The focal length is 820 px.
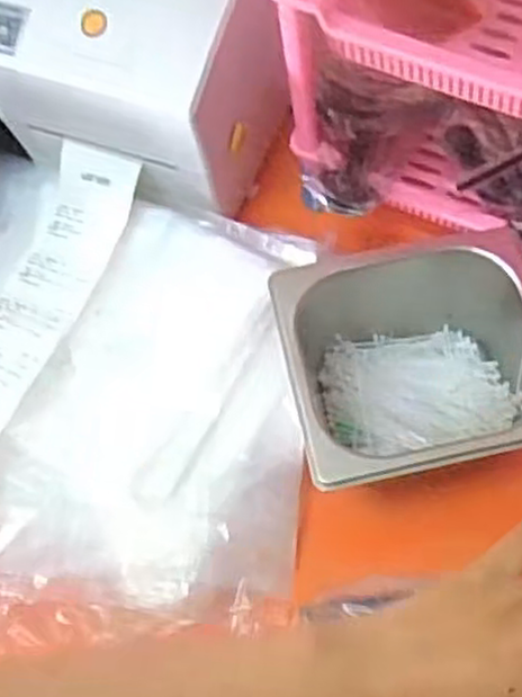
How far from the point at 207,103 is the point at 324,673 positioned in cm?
48.7

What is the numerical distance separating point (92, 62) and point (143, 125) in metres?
0.049

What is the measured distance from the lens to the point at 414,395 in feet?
1.992

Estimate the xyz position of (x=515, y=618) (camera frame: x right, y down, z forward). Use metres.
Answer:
(0.096, 0.102, 0.291)

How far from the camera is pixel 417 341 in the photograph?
63.6 centimetres

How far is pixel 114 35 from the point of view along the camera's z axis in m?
0.630

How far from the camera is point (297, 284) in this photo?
577mm

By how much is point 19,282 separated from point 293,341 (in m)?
0.231

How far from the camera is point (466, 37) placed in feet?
1.950

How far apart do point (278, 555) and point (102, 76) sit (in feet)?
1.172

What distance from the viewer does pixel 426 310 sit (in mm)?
639

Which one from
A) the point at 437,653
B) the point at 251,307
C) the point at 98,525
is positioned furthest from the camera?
the point at 251,307

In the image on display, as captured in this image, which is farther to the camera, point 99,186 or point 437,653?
point 99,186

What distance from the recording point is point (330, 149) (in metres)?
0.661

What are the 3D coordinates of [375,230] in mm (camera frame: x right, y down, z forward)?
(90, -88, 651)

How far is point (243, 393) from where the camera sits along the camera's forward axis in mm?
615

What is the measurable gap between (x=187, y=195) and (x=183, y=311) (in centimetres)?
8.9

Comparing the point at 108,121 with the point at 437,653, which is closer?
the point at 437,653

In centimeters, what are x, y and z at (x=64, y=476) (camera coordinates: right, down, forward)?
(-13.5, 9.3, 60.2)

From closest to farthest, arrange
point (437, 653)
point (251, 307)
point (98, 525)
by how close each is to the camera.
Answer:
1. point (437, 653)
2. point (98, 525)
3. point (251, 307)

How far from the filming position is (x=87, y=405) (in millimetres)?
615

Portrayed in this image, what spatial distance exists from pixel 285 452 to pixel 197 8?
30.8 centimetres

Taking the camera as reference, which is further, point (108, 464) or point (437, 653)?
point (108, 464)
